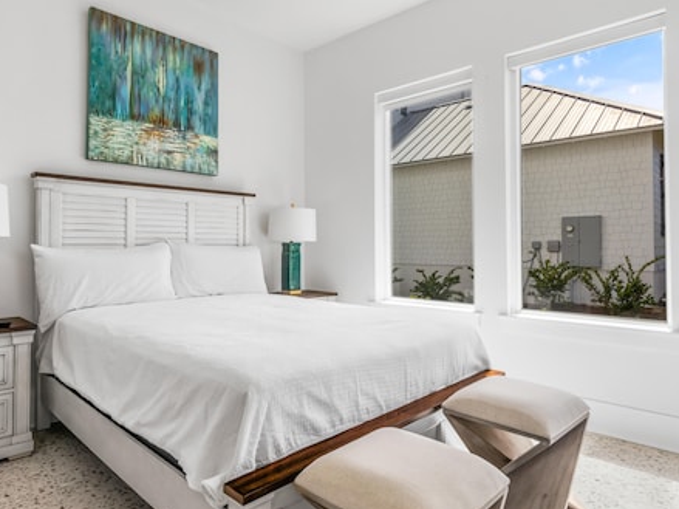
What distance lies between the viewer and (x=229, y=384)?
142cm

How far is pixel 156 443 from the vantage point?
161 cm

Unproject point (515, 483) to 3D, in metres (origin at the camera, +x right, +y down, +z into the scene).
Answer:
(0.66, 0.86, 1.87)

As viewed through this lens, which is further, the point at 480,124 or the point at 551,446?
the point at 480,124

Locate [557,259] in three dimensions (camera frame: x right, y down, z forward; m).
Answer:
(1.42, 0.03, 3.24)

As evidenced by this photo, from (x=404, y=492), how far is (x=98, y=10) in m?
3.38

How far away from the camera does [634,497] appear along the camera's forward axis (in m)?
2.18

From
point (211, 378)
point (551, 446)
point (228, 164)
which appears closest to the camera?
point (211, 378)

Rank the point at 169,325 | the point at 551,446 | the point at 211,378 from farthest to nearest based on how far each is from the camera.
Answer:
the point at 169,325, the point at 551,446, the point at 211,378

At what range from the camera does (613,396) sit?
287 cm

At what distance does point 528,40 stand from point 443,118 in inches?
32.1

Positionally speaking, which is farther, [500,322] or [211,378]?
[500,322]

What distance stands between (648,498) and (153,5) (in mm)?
4106

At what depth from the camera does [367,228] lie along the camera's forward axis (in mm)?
4115

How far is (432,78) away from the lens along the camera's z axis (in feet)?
12.1

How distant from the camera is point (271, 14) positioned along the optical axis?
12.4ft

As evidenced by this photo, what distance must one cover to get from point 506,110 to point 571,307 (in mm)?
1372

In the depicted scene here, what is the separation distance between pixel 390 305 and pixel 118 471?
249 centimetres

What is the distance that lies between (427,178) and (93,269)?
8.40 feet

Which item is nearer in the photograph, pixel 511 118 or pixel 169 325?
pixel 169 325

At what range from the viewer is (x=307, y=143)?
179 inches

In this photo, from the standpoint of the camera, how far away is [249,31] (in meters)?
4.06

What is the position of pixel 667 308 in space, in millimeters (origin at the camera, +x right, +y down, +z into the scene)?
(1816, 297, 2788)
